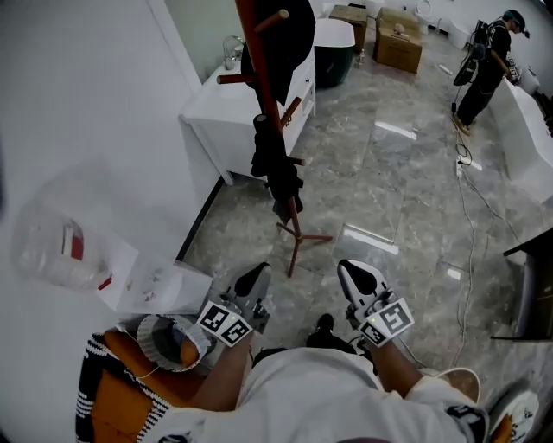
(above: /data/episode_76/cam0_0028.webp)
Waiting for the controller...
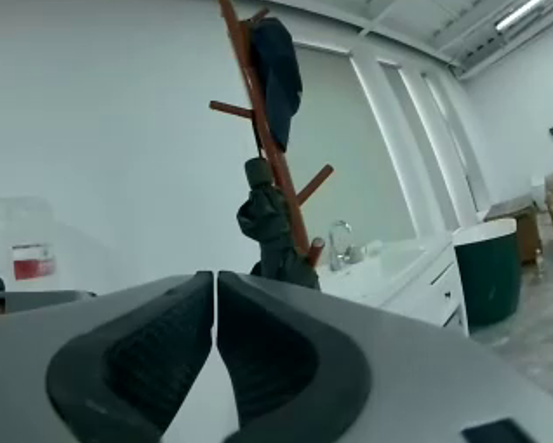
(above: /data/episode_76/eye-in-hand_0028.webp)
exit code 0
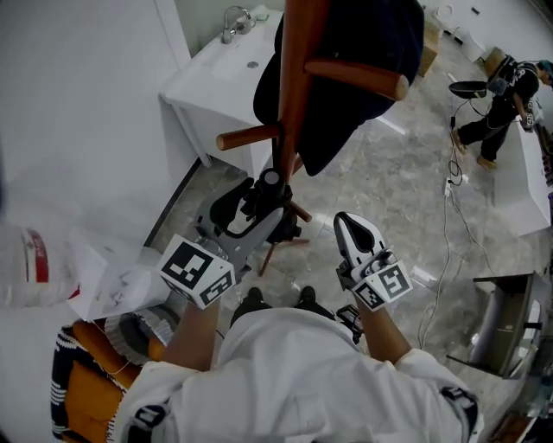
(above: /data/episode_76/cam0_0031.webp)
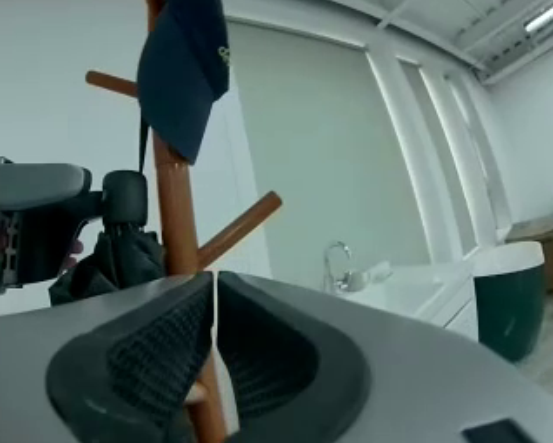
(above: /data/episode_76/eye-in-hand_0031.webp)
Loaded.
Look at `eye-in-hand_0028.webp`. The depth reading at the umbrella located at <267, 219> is 0.40 m.
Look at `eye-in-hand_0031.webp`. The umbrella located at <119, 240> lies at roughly 0.18 m from the camera.
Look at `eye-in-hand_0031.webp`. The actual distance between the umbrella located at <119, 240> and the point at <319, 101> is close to 1.76 m.
